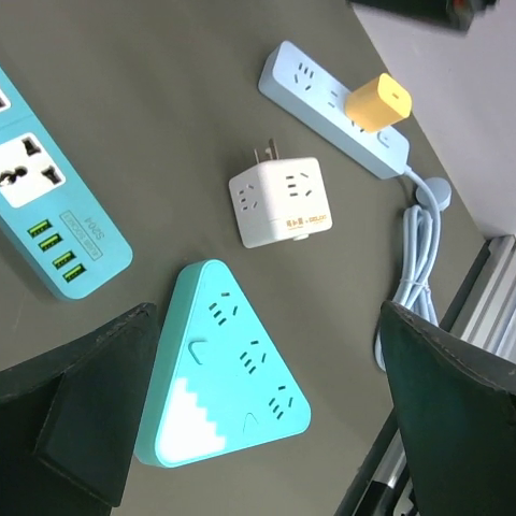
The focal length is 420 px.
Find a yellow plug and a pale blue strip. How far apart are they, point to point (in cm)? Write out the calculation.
Yellow plug: pixel (378, 102), depth ≈ 36.2 cm
Pale blue strip: pixel (318, 91), depth ≈ 37.5 cm
Gap across the image ≈ 5.3 cm
Depth gap = 37.5 − 36.2 = 1.3 cm
Distance = √(gap across the image² + depth gap²) = √(5.3² + 1.3²) = 5.5 cm
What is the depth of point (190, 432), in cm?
25.4
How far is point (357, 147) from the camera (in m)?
0.40
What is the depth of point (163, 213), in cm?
31.0
